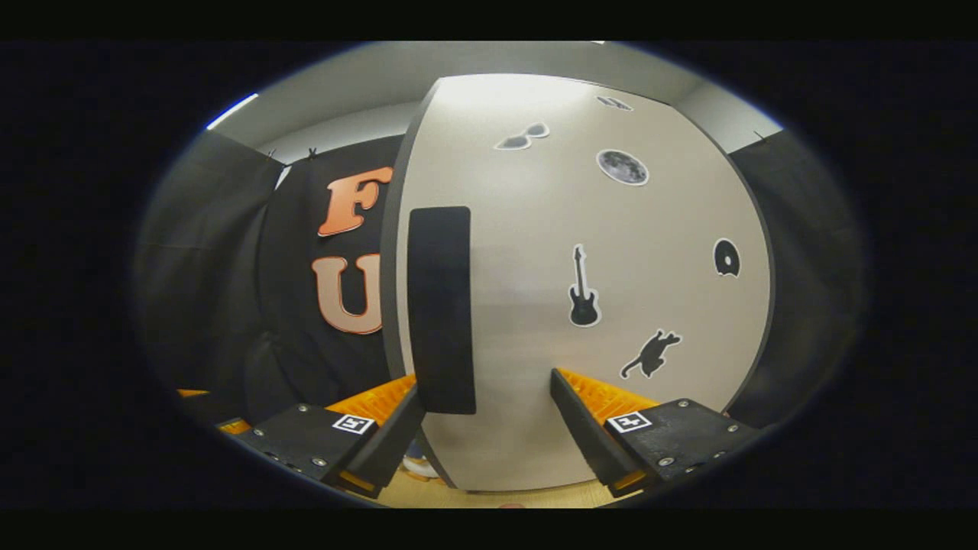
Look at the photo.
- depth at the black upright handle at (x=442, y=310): 11.6 centimetres.
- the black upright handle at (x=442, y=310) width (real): 3.3 centimetres.
